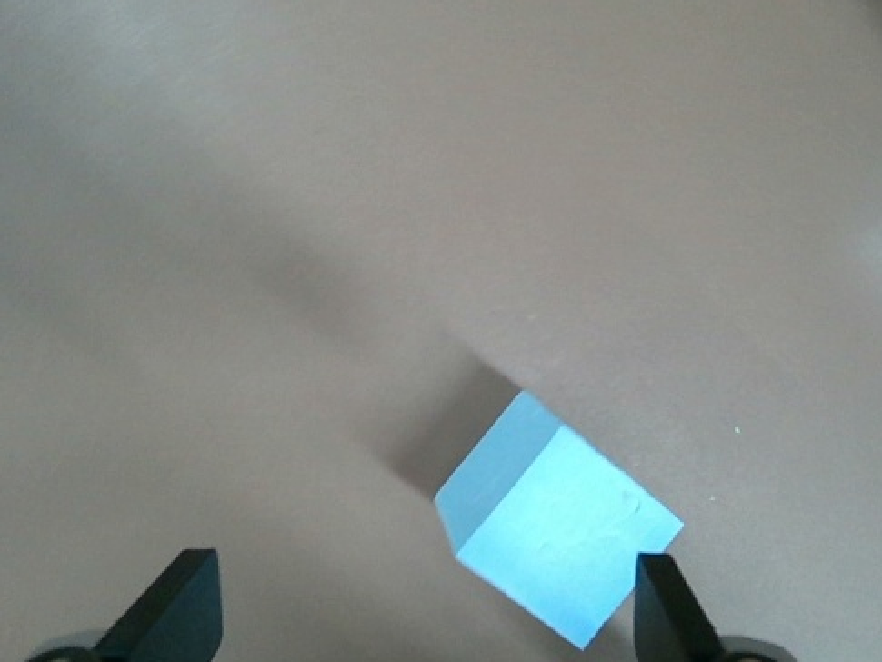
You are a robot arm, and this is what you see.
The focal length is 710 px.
Relative to the camera, the light blue block at pixel (541,513) sits at a depth of 243 mm.
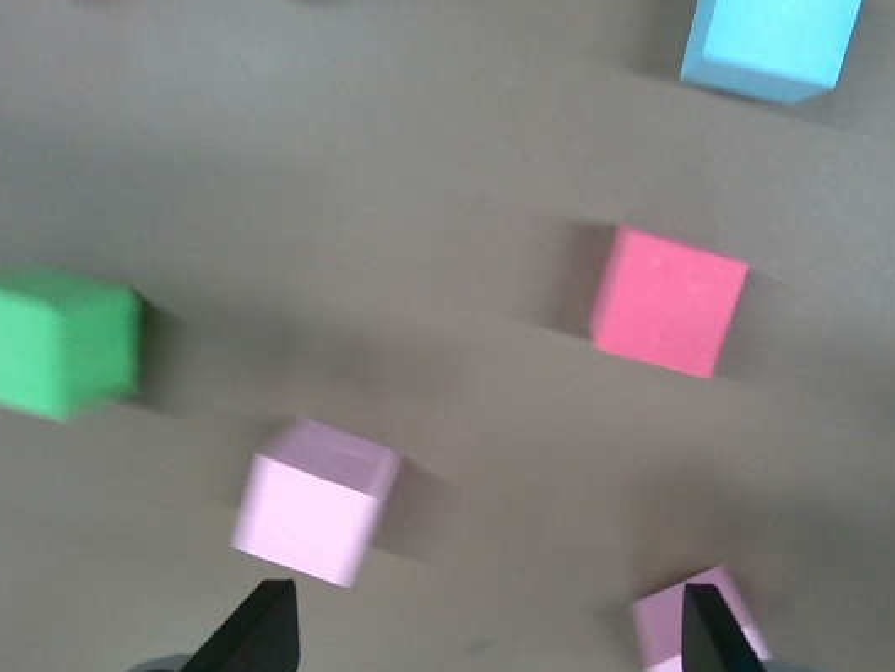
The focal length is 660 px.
Relative to the camera, the pink block at pixel (320,482) sits at a depth of 345 mm.
